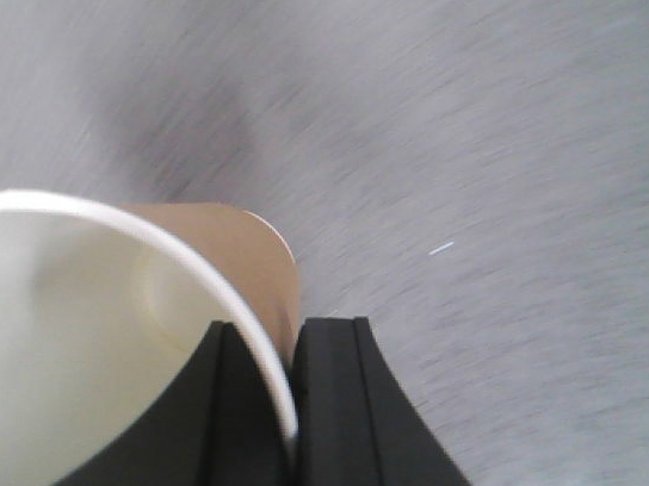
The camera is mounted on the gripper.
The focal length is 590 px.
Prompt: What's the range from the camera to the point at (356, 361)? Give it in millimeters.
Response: 98 millimeters

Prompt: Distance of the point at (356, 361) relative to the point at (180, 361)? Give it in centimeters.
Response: 10.3 centimeters

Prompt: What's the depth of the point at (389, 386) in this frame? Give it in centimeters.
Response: 9.2 centimeters

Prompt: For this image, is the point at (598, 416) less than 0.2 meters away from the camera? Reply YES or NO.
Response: NO

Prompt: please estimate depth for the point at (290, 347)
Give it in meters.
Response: 0.117 meters

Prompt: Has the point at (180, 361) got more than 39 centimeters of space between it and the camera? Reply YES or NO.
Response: NO

